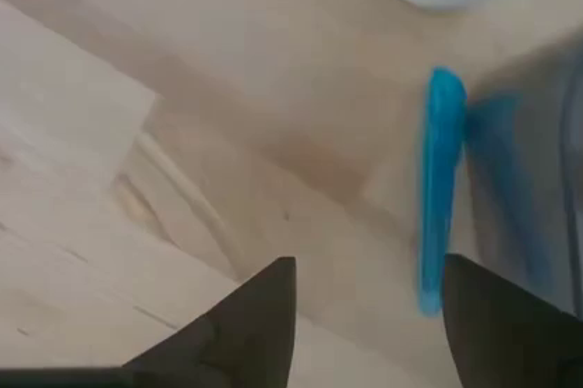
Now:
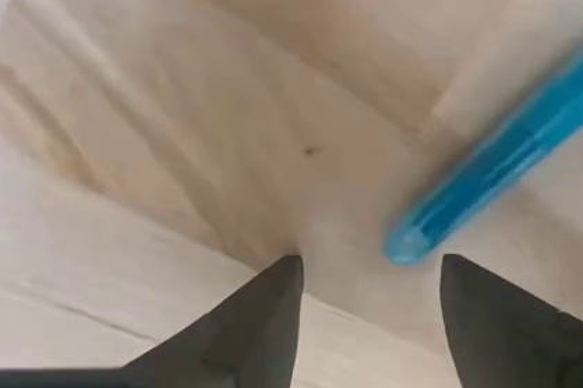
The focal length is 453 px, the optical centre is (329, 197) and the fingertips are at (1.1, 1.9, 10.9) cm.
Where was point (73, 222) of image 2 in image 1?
[152, 258]
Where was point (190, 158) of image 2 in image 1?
[220, 223]
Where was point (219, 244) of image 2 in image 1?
[233, 275]
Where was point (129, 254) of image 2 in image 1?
[181, 278]
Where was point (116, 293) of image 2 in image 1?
[171, 302]
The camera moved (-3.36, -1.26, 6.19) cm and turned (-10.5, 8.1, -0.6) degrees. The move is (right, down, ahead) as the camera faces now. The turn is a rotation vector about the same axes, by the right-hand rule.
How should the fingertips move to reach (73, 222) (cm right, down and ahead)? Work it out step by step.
Same point in image 1: (152, 258)
Lens distortion: small
With the camera's turn undone = (152, 258) rotated by (10.5, -8.1, 0.6) degrees = (75, 173)
Parallax in y = 173 − 222 = -49 px
Pixels from centre = 173 − 197 = -24 px
Depth = (focal length × move down − pixels from centre × move ahead) ÷ parallax = (453 × (-1.26) − (-24) × 6.19) ÷ (-49) = (-570.78 − (-148.56)) ÷ (-49) = -422.22 ÷ (-49) = 8.6 cm
Right of the camera = (x − centre x) × depth ÷ focal length = (73 − 329) × 8.6 ÷ 453 = -4.9 cm
Down from the camera = (y − centre y) × depth ÷ focal length = (222 − 197) × 8.6 ÷ 453 = 0.5 cm
From the fingertips = (right, down, depth) − fingertips = (-4.9, 0.5, 8.6) − (1.1, 1.9, 10.9) = (-6.0, -1.4, -2.3) cm
Is that point where the fingertips would close? no
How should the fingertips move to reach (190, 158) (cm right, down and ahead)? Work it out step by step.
Same point in image 1: (220, 223)
Lens distortion: small
With the camera's turn undone = (220, 223) rotated by (10.5, -8.1, 0.6) degrees = (148, 137)
Parallax in x = 148 − 190 = -42 px
Pixels from centre = 148 − 329 = -181 px
Depth = (focal length × move right − pixels from centre × move ahead) ÷ parallax = (453 × (-3.36) − (-181) × 6.19) ÷ (-42) = (-1522.08 − (-1120.39)) ÷ (-42) = -401.69 ÷ (-42) = 9.6 cm
Right of the camera = (x − centre x) × depth ÷ focal length = (190 − 329) × 9.6 ÷ 453 = -2.9 cm
Down from the camera = (y − centre y) × depth ÷ focal length = (158 − 197) × 9.6 ÷ 453 = -0.8 cm
From the fingertips = (right, down, depth) − fingertips = (-2.9, -0.8, 9.6) − (1.1, 1.9, 10.9) = (-4.0, -2.7, -1.3) cm
Is that point where the fingertips would close? no
